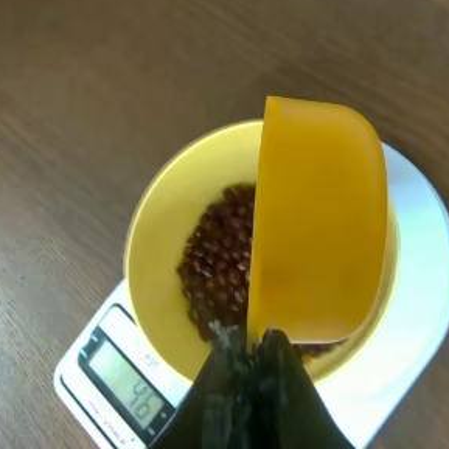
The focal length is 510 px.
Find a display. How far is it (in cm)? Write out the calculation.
Location: (142, 401)
Endpoints: (97, 352), (155, 417)
Size in pixels = sqrt((155 - 97)**2 + (417 - 352)**2) = 87 px
Actual size ~ 4.9 cm
Depth = focal length * actual size / size in pixels = 510 * 4.9 / 87 = 28.7 cm
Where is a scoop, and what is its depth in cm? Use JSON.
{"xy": [320, 205], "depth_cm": 11.1}
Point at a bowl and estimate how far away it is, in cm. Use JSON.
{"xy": [213, 163], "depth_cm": 25.1}
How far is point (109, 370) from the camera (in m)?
0.276
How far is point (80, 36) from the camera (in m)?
0.404
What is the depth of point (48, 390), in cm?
30.0
